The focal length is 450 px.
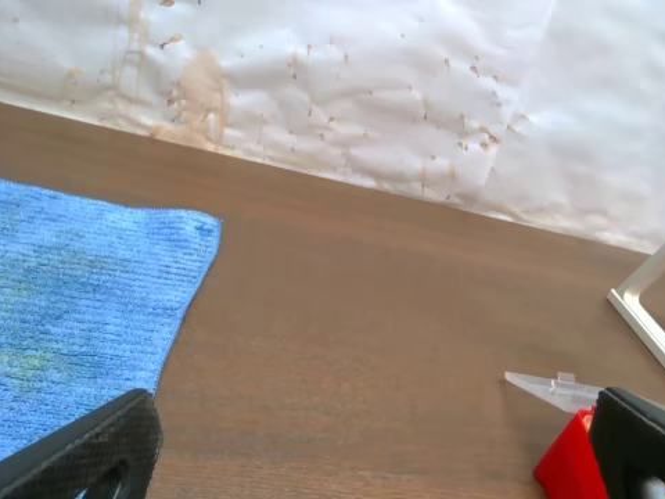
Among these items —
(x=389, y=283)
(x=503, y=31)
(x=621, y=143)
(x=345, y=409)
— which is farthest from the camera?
(x=621, y=143)

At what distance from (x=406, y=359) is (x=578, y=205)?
0.445 m

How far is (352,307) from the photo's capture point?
39.1 cm

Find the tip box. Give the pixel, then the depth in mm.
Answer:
[571,455], 258 mm

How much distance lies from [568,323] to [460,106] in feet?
0.974

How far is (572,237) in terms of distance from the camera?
650 millimetres

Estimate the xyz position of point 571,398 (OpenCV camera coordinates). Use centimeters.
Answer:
(19.6, 12.2, 35.3)

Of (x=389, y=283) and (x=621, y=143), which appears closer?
(x=389, y=283)

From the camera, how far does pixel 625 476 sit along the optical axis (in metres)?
0.075

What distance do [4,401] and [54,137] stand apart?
360mm

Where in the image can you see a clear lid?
[549, 390]

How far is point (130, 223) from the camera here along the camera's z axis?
0.409m

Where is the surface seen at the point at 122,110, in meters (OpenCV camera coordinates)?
(-0.253, -0.169, 0.563)

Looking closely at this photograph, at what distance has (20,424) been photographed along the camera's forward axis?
24.3 cm

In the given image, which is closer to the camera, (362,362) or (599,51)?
(362,362)

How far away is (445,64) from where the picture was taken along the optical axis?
54.1cm

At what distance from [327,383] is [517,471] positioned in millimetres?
140

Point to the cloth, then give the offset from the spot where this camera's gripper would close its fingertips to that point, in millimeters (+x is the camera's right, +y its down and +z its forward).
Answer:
[42,304], offset (-200, 0, 216)

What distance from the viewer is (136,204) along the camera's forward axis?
1.454 ft

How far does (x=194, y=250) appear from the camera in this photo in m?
0.399
